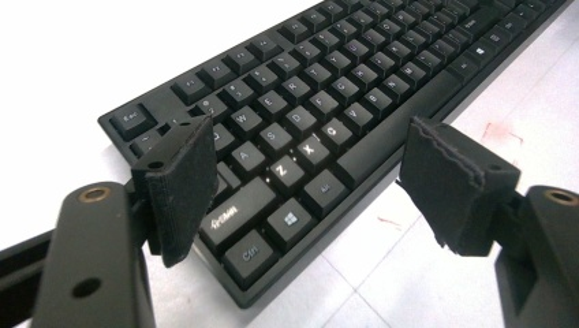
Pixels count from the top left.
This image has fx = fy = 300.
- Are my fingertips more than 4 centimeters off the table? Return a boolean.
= true
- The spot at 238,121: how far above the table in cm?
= 2.0
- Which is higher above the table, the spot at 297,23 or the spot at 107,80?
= spot at 297,23
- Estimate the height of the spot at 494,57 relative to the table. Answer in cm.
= 1.6
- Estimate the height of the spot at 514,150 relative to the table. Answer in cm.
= 0.0
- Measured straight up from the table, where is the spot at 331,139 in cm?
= 1.9
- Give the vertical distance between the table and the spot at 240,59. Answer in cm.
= 2.1
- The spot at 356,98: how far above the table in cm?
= 1.7
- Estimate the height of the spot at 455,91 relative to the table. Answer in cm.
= 1.7
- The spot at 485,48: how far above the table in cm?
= 2.0
